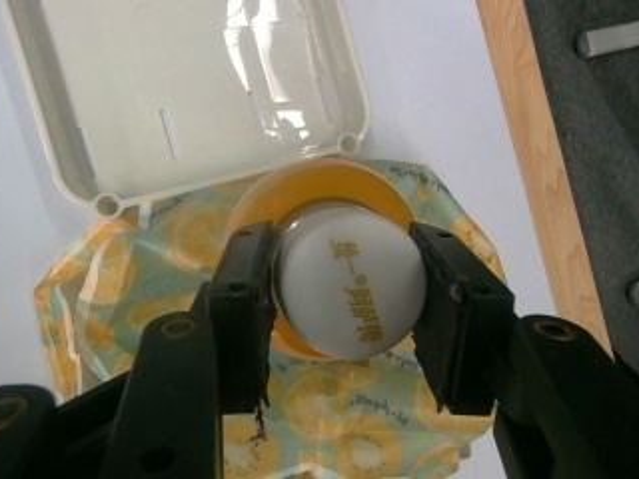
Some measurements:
The tray near [76, 168] nearer to the lens than the white cap near [350, 280]?
Answer: no
What is the direct line distance between the white cap near [350, 280] and the tray near [76, 168]?
Answer: roughly 25.1 centimeters
The surface at [38, 174] closer than the surface at [614, 186]?
Answer: yes
Check whether the surface at [418, 212] lies at a greater depth than the surface at [526, 362].
Answer: yes
Can you tell how far the surface at [114, 178] is from the camera?
Answer: roughly 28.3 centimeters
What depth would a depth sensor at the camera report for the surface at [386, 138]?
Answer: roughly 35.3 centimeters
Camera distance of the surface at [342, 88]?
Answer: roughly 32.2 centimeters
